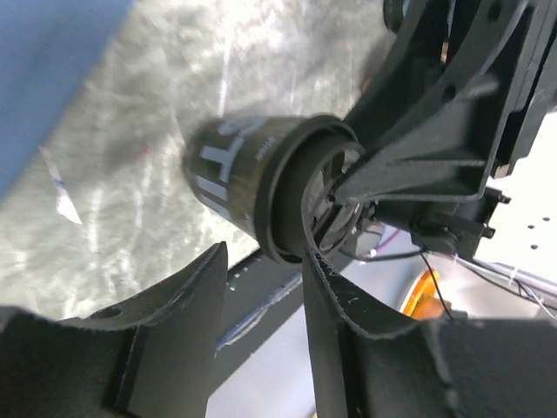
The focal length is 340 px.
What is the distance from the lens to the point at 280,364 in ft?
1.443

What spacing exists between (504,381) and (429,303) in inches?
32.20

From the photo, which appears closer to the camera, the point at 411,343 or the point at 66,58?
the point at 411,343

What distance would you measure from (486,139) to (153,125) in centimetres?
18.6

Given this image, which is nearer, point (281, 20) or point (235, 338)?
point (281, 20)

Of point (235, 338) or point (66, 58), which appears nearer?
point (66, 58)

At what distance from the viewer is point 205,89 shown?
0.229 meters

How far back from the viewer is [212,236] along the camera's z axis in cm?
27.9

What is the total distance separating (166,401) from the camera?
0.241 feet

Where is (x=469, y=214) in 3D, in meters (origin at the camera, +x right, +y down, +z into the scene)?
(0.216, 0.004, 0.380)

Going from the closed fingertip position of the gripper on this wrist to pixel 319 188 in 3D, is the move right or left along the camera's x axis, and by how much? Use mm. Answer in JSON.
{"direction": "right", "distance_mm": 28}

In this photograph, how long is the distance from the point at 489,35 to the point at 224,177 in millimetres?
141

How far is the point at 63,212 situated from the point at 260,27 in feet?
0.594

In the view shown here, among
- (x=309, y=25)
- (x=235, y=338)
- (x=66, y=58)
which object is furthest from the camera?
(x=235, y=338)

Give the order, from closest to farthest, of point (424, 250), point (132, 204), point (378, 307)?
point (378, 307) → point (132, 204) → point (424, 250)

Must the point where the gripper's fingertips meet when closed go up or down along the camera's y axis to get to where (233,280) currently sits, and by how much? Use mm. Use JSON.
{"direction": "down", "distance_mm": 47}

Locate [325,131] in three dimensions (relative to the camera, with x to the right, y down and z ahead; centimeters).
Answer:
(2.6, -4.3, 18.3)

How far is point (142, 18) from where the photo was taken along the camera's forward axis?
0.185 m

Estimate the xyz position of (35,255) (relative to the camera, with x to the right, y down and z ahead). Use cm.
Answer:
(-13.2, 2.4, 18.4)

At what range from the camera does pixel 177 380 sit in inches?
2.99

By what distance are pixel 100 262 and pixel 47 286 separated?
0.030 meters

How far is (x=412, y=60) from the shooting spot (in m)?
0.191

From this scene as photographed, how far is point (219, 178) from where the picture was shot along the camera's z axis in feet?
0.663

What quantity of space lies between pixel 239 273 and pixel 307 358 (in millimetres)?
253

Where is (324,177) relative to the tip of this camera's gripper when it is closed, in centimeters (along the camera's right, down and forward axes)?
(3.1, -3.6, 3.1)

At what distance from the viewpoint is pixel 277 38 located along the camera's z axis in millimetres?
261

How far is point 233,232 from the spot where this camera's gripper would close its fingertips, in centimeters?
15.0
